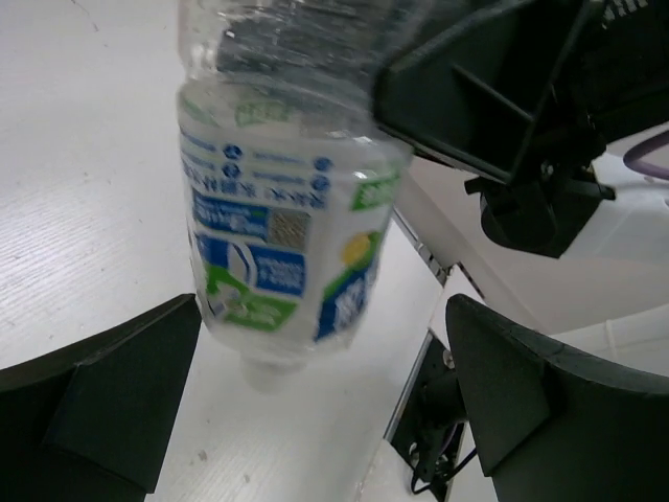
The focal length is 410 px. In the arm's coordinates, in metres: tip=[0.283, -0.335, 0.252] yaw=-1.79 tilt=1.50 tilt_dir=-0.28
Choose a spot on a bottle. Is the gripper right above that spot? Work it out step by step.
Bottle: pixel (291, 169)
Where the gripper would land: (321, 301)
Offset right in the image ≈ -0.043 m
Offset up in the image ≈ 0.008 m
Image right, in the arm's axes = (cos(yaw), sin(yaw)) = (cos(-1.79), sin(-1.79)) = (-0.217, -0.976)
Image up, in the arm's axes = (-sin(yaw), cos(yaw)) = (0.976, -0.217)
Move = offset right * image right + offset up * image up = -0.043 * (-0.217, -0.976) + 0.008 * (0.976, -0.217) = (0.017, 0.040) m
Target = tip + move = (0.283, -0.335) + (0.017, 0.040) = (0.300, -0.295) m
Length of the move = sqrt(0.017^2 + 0.040^2) = 0.043 m
Lined up (within 0.02 m)? 0.043 >= 0.02, so no
